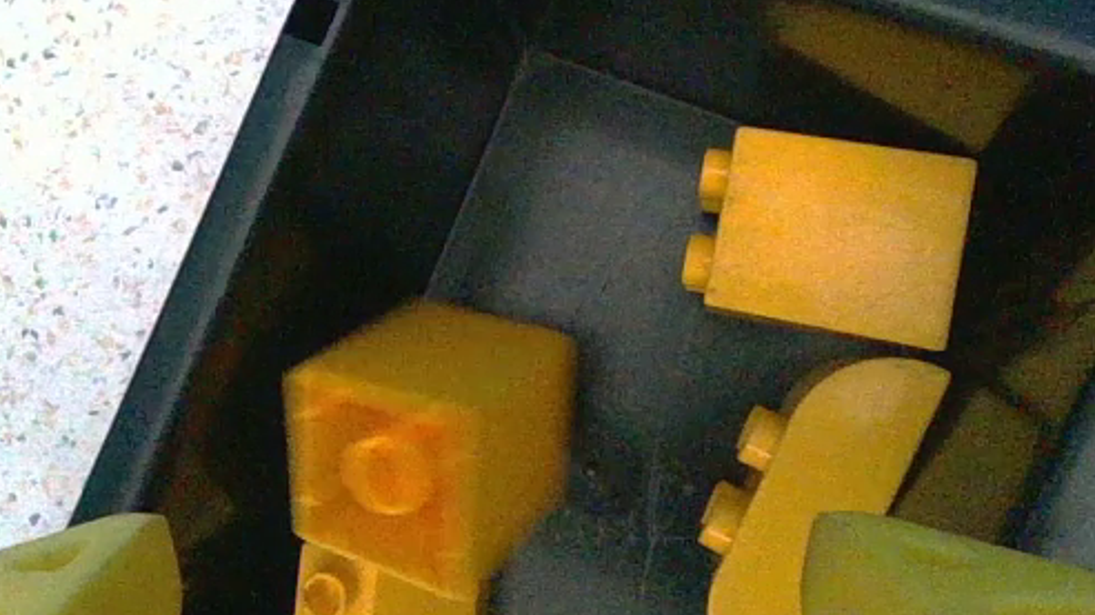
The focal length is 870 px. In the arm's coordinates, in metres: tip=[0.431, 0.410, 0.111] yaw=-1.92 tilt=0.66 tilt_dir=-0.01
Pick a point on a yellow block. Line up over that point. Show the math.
Yellow block: at (840, 238)
Going straight down, the gripper lands at: (597, 468)
Offset right in the picture ≈ 0.045 m
Offset up in the picture ≈ 0.041 m
Picture right, in the arm's axes = (cos(yaw), sin(yaw)) = (cos(-1.92), sin(-1.92)) = (-0.342, -0.940)
Picture up, in the arm's axes = (-sin(yaw), cos(yaw)) = (0.940, -0.342)
Move = offset right × picture right + offset up × picture up = 0.045 × (-0.342, -0.940) + 0.041 × (0.940, -0.342) = (0.023, -0.056) m
Goal = tip + move = (0.431, 0.410) + (0.023, -0.056) = (0.454, 0.354) m
Distance to move = √(0.023² + (-0.056)²) = 0.061 m
Lined up before moving (within 0.02 m)? 0.061 ≥ 0.02, so no
